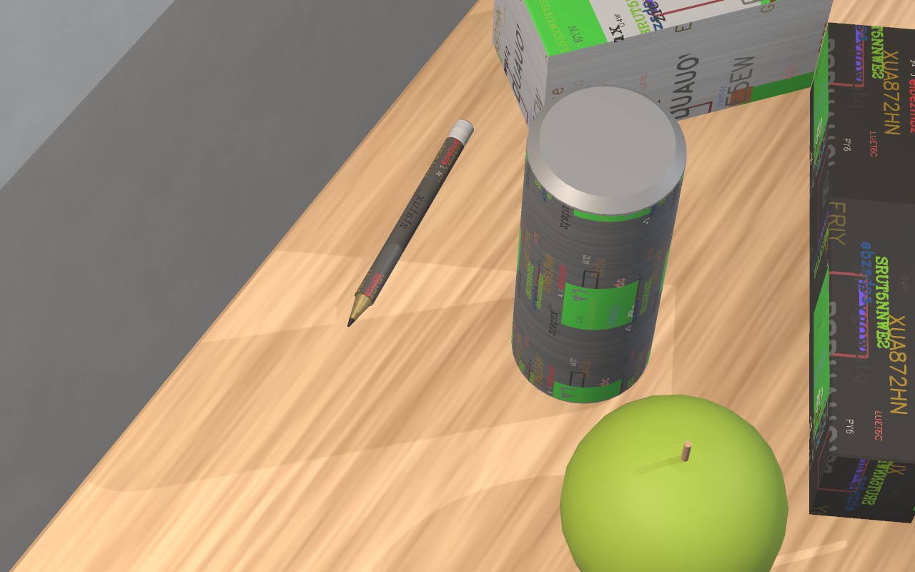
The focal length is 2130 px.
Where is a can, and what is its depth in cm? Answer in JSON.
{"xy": [595, 239], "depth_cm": 70.4}
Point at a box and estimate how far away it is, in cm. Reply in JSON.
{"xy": [863, 274], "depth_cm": 77.9}
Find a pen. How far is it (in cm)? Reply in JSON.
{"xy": [410, 219], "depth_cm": 83.6}
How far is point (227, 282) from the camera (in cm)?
155.9
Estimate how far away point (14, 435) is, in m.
1.367
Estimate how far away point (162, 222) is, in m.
1.409
